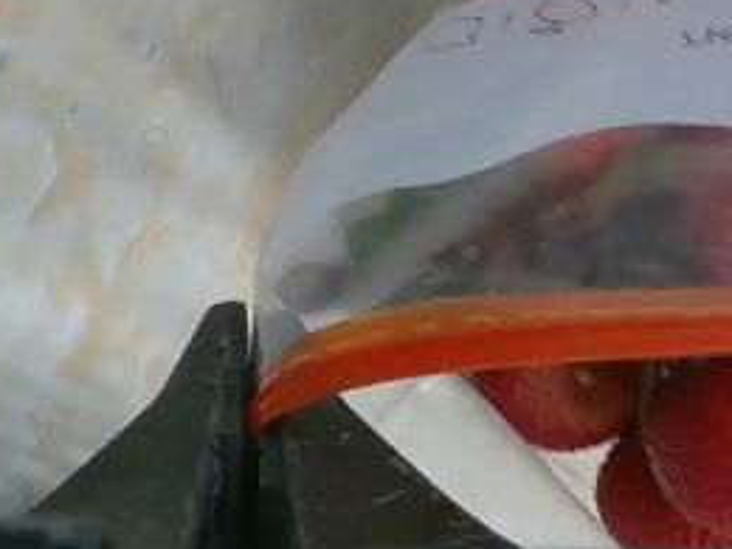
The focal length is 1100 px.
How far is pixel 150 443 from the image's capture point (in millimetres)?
99

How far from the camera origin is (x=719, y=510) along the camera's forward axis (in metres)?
0.187

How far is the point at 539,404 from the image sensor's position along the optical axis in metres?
0.201

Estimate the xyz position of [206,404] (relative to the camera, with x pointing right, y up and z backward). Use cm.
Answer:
(-1.6, -1.3, -11.0)

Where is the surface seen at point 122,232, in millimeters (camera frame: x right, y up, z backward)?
(-68, 12, -301)

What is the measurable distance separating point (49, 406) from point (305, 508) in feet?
0.792

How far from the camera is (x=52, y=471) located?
1.034ft

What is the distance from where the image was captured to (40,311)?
301 mm

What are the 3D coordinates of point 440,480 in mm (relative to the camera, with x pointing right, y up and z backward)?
(22, -63, -352)

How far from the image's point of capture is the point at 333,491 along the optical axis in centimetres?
8.9

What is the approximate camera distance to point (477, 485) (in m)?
0.356

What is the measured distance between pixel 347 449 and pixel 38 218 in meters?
0.216

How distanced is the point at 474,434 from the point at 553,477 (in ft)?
0.108

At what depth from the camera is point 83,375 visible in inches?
12.20

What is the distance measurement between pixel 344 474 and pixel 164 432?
0.019m

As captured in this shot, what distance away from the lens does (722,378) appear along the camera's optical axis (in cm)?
18.9
